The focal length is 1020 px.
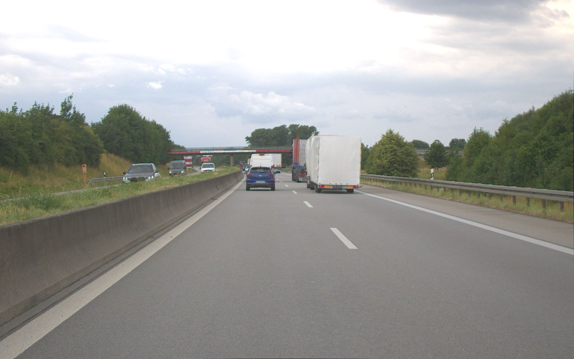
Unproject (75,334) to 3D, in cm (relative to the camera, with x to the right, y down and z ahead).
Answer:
(-183, 138, 896)

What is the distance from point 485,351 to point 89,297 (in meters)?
4.96

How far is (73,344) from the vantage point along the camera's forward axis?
8650 mm

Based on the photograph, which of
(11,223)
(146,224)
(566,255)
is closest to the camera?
(11,223)

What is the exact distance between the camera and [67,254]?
42.5ft

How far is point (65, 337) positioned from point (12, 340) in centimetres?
45

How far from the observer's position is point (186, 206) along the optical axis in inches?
1132

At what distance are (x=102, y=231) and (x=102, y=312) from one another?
5354 millimetres

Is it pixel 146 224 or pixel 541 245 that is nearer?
pixel 541 245

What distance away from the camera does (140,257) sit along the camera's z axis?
16.3 meters

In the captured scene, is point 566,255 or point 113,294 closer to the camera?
point 113,294

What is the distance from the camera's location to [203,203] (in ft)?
111

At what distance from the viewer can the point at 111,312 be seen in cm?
1034

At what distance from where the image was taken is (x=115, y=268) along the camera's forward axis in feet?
48.3

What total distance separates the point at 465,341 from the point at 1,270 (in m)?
4.48

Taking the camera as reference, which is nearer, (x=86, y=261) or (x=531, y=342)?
(x=531, y=342)

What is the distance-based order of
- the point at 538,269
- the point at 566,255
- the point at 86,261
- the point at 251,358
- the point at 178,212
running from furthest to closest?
the point at 178,212
the point at 566,255
the point at 538,269
the point at 86,261
the point at 251,358

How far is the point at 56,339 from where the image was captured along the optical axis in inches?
342

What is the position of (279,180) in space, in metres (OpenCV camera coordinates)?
(-0.32, 0.27, 58.19)

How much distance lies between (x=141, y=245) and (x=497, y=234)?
7.93 m

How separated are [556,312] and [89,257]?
6.46m

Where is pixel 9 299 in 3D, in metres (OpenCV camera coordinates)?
(-2.64, 1.18, 9.80)

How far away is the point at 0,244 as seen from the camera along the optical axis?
33.0ft
